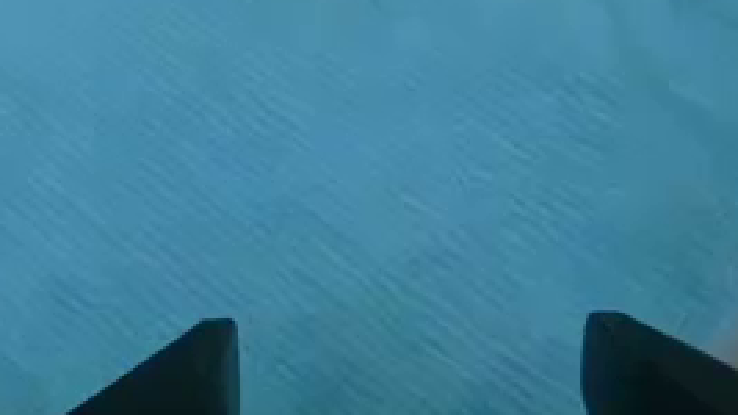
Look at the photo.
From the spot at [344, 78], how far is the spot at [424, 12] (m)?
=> about 0.018 m
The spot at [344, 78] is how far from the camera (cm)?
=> about 14.9 cm
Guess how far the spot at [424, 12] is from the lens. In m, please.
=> about 0.152 m
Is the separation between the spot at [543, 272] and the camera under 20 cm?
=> yes
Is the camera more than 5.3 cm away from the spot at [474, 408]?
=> yes
